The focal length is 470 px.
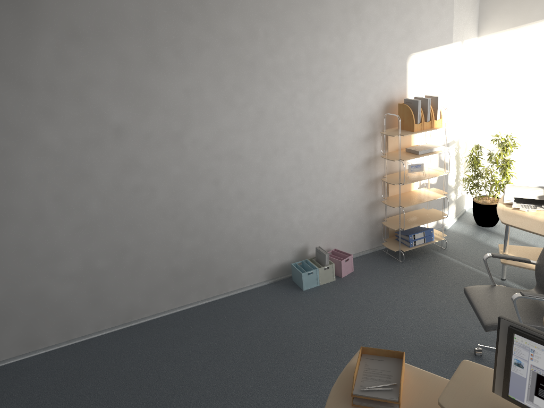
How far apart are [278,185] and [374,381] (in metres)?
2.59

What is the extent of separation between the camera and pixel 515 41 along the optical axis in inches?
209

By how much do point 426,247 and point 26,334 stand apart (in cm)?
410

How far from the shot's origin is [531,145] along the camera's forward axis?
18.2 ft

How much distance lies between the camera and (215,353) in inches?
154

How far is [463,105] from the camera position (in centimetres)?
553

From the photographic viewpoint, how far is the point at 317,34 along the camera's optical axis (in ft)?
14.2

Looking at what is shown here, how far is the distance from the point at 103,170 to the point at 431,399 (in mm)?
2996

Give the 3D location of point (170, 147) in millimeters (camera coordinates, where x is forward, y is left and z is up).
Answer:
(4097, 880, 492)

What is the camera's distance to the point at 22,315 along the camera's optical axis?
13.1ft

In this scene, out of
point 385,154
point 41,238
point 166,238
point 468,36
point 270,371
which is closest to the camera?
point 270,371

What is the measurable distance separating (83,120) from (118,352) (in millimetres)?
1968

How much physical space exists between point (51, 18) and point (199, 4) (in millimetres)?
1134

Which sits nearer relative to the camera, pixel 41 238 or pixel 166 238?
pixel 41 238

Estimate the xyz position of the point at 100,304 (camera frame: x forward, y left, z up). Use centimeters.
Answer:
(425, 155, -91)

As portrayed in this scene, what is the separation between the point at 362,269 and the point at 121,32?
3212 millimetres

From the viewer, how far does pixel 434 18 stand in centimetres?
480

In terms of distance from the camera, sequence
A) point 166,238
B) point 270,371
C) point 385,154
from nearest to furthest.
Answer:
point 270,371 < point 166,238 < point 385,154

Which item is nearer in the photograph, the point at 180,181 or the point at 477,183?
the point at 180,181

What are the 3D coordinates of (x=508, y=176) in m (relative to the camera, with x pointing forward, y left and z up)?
(5.36, -2.69, 0.31)

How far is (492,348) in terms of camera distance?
11.5 ft

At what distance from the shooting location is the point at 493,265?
478 centimetres
